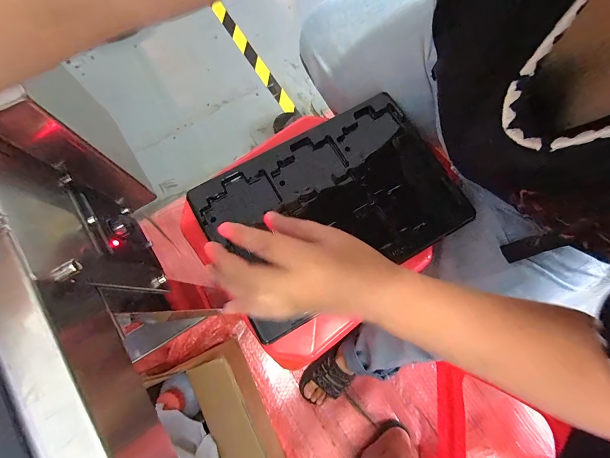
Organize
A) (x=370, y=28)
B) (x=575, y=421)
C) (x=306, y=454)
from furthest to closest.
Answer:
(x=306, y=454) → (x=370, y=28) → (x=575, y=421)

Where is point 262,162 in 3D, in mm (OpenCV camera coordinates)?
(-60, -94, 424)

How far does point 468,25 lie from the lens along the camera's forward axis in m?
0.256

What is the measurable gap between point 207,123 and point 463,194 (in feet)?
2.819

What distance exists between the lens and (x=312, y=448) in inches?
30.55

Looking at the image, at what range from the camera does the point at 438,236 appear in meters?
0.402

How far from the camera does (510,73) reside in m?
0.265

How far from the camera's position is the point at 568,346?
208mm

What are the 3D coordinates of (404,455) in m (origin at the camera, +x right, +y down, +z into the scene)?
(0.224, 0.511, 0.679)

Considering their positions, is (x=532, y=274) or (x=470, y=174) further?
(x=532, y=274)

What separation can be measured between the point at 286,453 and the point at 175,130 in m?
0.981

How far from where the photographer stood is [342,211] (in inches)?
16.65

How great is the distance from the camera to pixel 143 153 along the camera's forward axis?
36.70 inches

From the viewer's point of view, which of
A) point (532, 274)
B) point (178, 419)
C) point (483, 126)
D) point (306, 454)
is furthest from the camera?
point (306, 454)

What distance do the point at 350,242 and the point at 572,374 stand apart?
0.171 m

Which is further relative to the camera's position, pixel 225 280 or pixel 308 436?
pixel 308 436

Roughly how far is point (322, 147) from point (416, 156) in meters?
0.134

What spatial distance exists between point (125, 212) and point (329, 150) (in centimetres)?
27.7

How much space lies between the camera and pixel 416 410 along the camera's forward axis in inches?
31.92

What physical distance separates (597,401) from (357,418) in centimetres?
72.8

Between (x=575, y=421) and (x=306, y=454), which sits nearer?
(x=575, y=421)

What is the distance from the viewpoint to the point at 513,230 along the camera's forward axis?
1.261ft

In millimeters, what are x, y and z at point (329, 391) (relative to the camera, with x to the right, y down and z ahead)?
(63, 417, 771)
